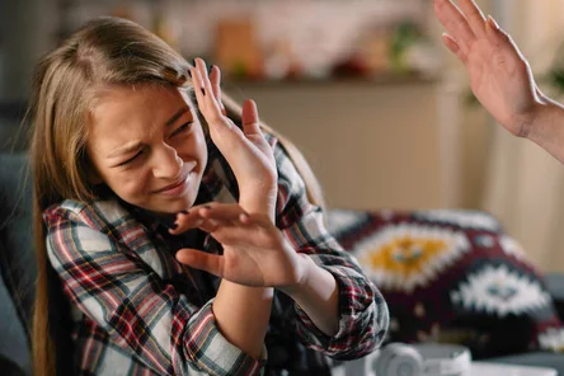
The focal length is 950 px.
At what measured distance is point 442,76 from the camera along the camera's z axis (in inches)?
165

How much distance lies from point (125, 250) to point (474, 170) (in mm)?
3250

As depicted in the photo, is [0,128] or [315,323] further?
[0,128]

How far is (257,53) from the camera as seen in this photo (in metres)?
4.30

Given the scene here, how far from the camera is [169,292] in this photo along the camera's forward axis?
1199 mm

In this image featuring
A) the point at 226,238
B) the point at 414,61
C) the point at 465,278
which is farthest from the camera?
the point at 414,61

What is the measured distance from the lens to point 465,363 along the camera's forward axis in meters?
1.53

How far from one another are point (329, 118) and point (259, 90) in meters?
0.34

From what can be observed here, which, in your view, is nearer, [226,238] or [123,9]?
[226,238]

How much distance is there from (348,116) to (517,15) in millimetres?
825

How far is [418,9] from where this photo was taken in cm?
429

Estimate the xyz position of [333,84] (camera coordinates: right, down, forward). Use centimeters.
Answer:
(22, -45, 412)

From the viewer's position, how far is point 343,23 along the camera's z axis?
4.34m

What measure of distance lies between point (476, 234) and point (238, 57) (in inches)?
96.7

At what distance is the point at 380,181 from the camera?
412 cm

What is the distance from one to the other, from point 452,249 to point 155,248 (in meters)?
0.87

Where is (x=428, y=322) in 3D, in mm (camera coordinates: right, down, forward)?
(287, 262, 1839)

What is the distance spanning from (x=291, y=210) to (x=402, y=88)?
9.38 ft

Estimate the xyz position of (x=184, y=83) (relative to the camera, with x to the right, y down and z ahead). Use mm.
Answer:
(-124, -134, 1222)

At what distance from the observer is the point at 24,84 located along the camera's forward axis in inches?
166

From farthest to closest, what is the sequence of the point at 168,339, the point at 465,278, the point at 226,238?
1. the point at 465,278
2. the point at 168,339
3. the point at 226,238

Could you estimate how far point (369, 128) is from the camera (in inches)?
161

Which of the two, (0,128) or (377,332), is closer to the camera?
(377,332)
